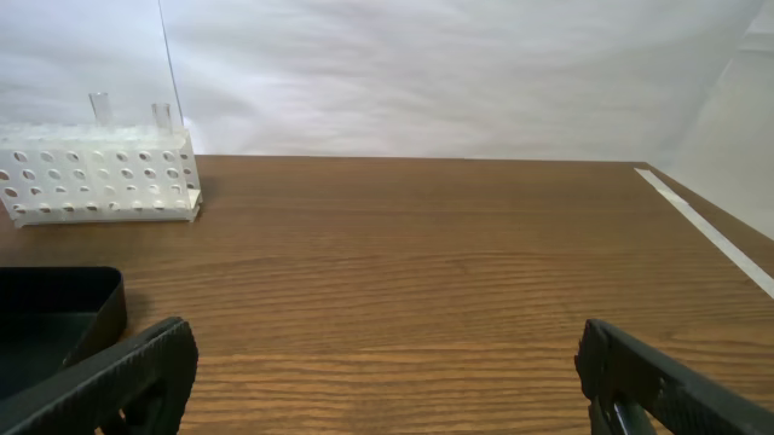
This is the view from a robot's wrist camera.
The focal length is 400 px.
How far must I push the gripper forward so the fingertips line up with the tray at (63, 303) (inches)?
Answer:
5.4
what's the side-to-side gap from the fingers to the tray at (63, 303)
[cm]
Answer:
left by 26.6
